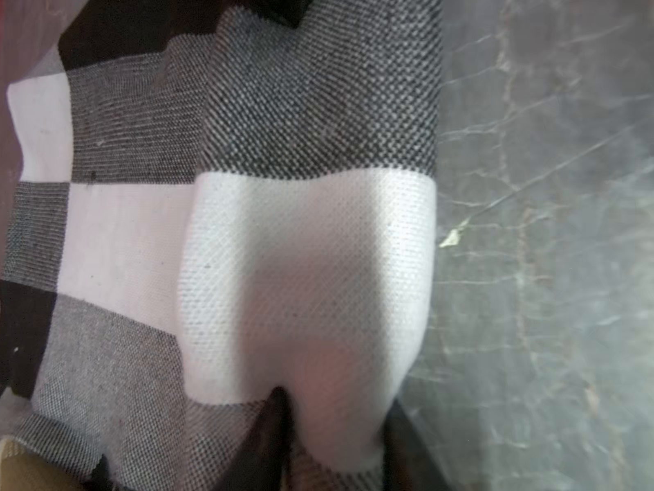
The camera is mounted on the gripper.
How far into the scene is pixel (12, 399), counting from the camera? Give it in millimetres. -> 195
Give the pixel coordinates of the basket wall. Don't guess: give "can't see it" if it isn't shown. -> can't see it
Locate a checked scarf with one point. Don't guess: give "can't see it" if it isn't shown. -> (281, 254)
